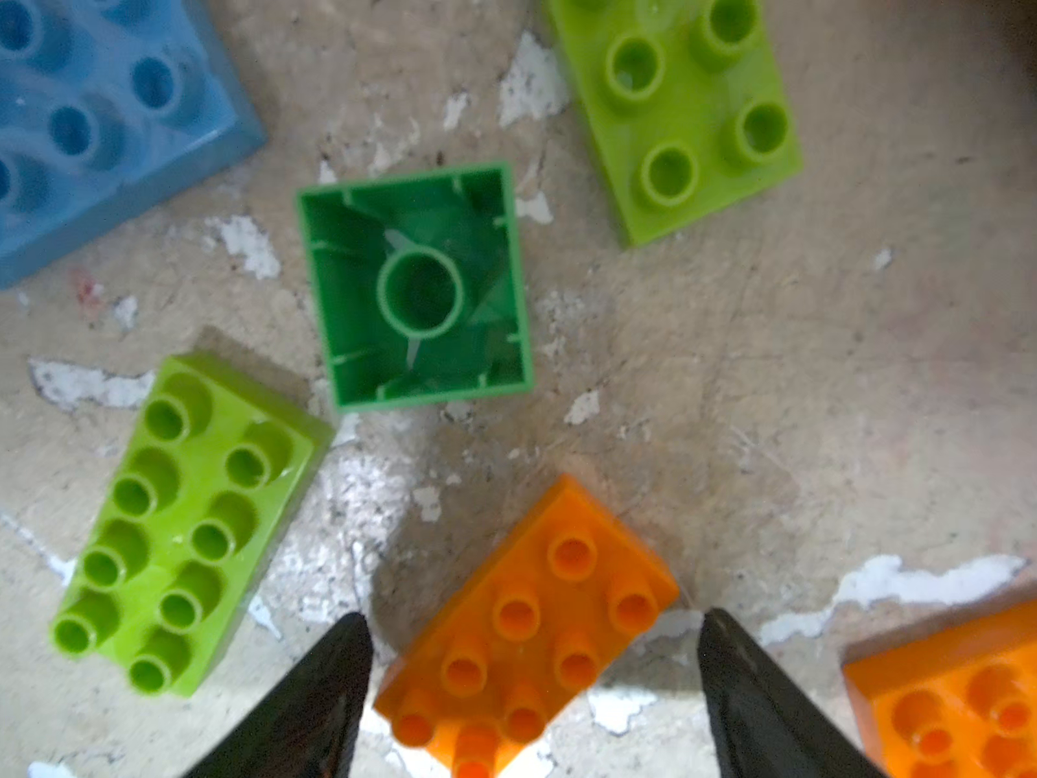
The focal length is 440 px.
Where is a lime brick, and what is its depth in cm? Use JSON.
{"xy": [194, 525], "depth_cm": 8.1}
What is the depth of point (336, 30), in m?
0.080
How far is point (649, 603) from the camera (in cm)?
8.7
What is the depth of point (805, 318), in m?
0.089
